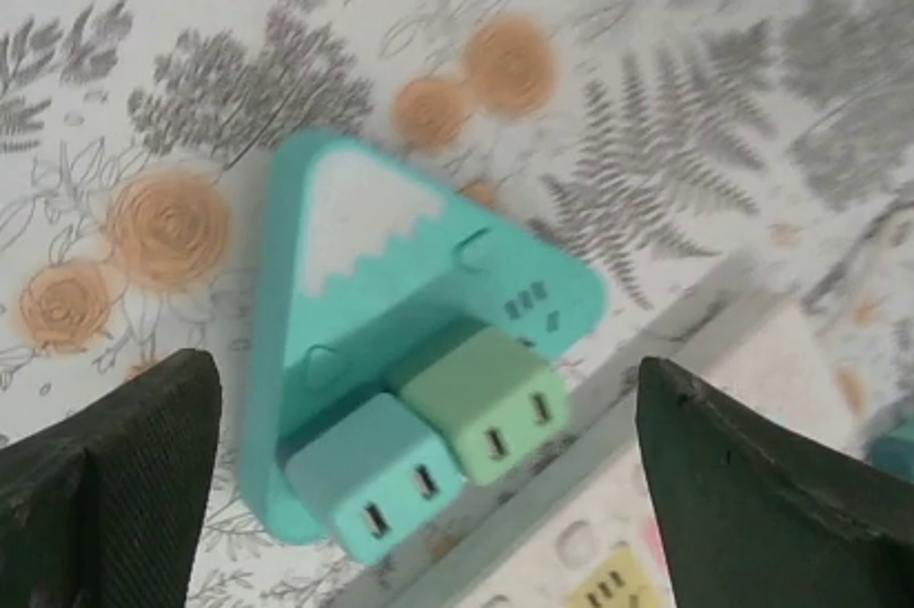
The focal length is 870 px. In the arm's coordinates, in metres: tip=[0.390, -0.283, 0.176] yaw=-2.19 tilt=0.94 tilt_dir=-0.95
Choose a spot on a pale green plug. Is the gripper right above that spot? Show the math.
Pale green plug: pixel (486, 393)
Where the gripper would land: (247, 318)
Error right in the image ≈ 0.063 m
Error up in the image ≈ -0.021 m
Image right, in the arm's axes = (cos(yaw), sin(yaw)) = (cos(-2.19), sin(-2.19)) = (-0.580, -0.814)
Image up, in the arm's axes = (-sin(yaw), cos(yaw)) = (0.814, -0.580)
Move = error right × image right + error up × image up = 0.063 × (-0.580, -0.814) + (-0.021) × (0.814, -0.580) = (-0.054, -0.039) m
Goal = tip + move = (0.390, -0.283) + (-0.054, -0.039) = (0.336, -0.322) m
Length of the move = √((-0.054)² + (-0.039)²) = 0.067 m
Lined up (within 0.02 m)? 0.067 ≥ 0.02, so no
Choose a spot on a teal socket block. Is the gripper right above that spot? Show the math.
Teal socket block: pixel (378, 471)
Where the gripper would land: (247, 318)
Error right in the image ≈ 0.026 m
Error up in the image ≈ -0.040 m
Image right, in the arm's axes = (cos(yaw), sin(yaw)) = (cos(-2.19), sin(-2.19)) = (-0.580, -0.814)
Image up, in the arm's axes = (-sin(yaw), cos(yaw)) = (0.814, -0.580)
Move = error right × image right + error up × image up = 0.026 × (-0.580, -0.814) + (-0.040) × (0.814, -0.580) = (-0.048, 0.002) m
Goal = tip + move = (0.390, -0.283) + (-0.048, 0.002) = (0.342, -0.281) m
Length of the move = √((-0.048)² + 0.002²) = 0.048 m
Lined up (within 0.02 m)? 0.048 ≥ 0.02, so no
